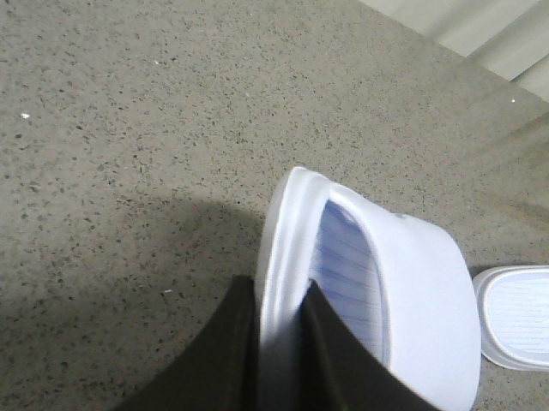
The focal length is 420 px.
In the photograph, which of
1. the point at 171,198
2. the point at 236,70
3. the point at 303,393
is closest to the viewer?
the point at 303,393

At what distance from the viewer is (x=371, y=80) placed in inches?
17.13

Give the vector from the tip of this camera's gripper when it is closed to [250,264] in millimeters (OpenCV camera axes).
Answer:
(-14, 13, 139)

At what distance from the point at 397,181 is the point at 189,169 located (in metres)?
0.21

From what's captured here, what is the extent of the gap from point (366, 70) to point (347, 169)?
0.14 meters

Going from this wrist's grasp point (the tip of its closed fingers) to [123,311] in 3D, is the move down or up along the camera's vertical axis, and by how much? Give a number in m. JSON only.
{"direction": "down", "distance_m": 0.025}

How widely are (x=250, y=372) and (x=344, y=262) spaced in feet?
0.19

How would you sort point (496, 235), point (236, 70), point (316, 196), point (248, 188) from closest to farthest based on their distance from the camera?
1. point (316, 196)
2. point (248, 188)
3. point (236, 70)
4. point (496, 235)

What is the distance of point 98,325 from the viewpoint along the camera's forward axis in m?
0.19

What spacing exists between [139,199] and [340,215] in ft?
0.44

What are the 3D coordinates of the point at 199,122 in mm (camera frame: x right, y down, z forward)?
(-50, -44, 279)

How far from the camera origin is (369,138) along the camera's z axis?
0.39m

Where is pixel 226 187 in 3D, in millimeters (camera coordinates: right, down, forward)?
(-31, -1, 269)

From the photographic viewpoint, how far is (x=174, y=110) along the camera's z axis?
27.1 cm

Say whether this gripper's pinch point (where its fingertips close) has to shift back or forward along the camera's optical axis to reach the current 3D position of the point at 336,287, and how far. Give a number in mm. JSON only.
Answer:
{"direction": "forward", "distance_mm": 25}

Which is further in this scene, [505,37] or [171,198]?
[505,37]

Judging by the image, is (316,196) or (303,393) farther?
(316,196)

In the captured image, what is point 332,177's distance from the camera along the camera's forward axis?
335 millimetres

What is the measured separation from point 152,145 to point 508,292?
0.32 m

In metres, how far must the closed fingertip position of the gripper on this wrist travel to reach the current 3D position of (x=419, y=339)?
0.05

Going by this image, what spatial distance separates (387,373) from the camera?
0.237ft

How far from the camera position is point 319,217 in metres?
0.12

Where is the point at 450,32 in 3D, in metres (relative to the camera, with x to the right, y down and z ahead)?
(0.237, -0.211, 0.575)

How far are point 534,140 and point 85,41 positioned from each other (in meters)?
0.63

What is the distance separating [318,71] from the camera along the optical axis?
385 millimetres

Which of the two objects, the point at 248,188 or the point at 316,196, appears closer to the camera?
the point at 316,196

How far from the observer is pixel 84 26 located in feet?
0.85
